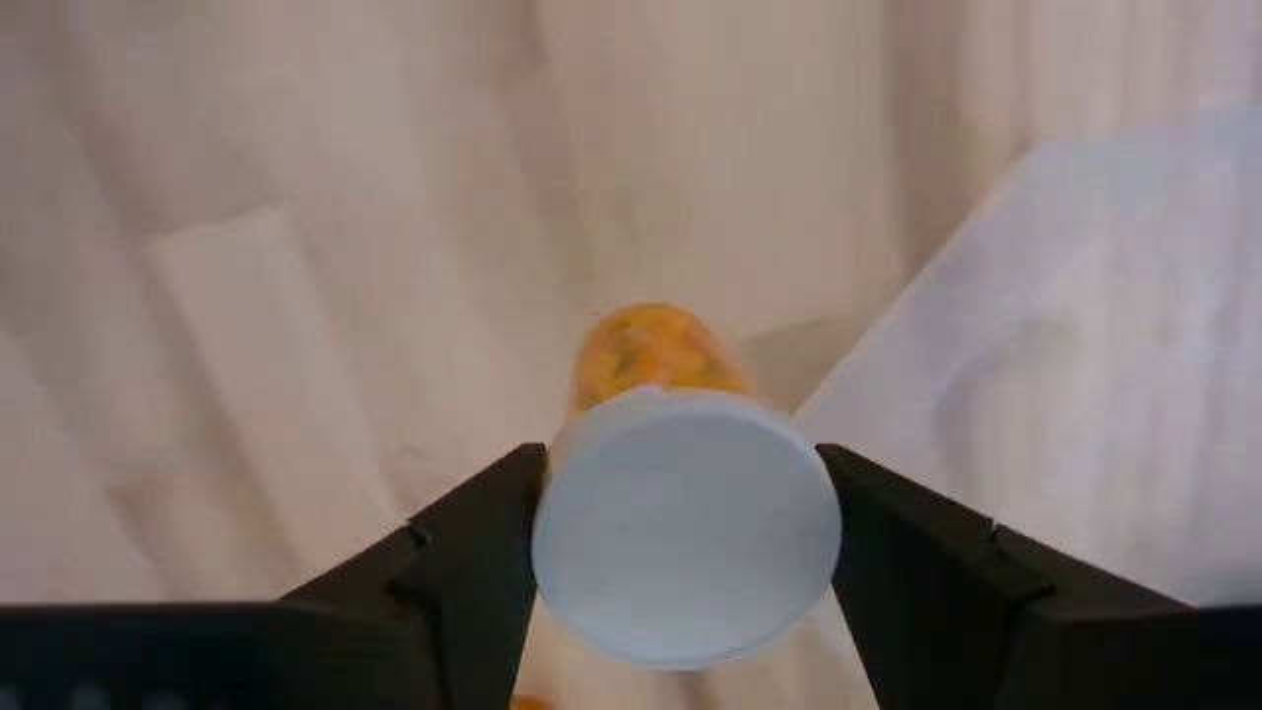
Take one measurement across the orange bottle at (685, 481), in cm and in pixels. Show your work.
True size ≈ 4.4 cm
Edge pixels: (549, 604), (768, 408)
Apparent size = √((768 − 549)² + (604 − 408)²) = 294 px
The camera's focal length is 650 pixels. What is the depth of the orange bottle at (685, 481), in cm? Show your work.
Distance = focal length × true size ÷ apparent size = 650 × 4.4 ÷ 294 = 9.7 cm
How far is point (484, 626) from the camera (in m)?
0.072
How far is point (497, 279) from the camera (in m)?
0.223
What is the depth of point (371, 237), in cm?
21.2
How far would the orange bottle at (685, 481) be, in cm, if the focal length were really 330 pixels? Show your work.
Distance = focal length × true size ÷ apparent size = 330 × 4.4 ÷ 294 = 4.9 cm
